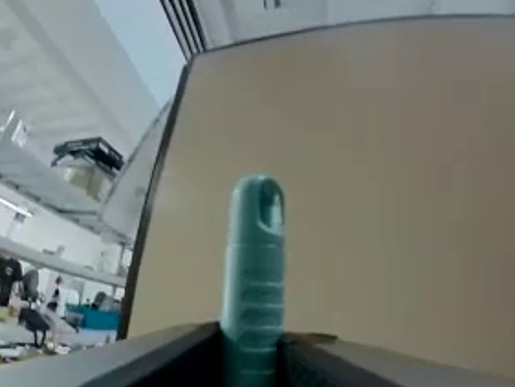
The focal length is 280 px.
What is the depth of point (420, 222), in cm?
28.1
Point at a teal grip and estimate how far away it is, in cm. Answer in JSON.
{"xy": [253, 276], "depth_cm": 9.5}
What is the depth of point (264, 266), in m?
0.096
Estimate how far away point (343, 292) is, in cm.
27.7
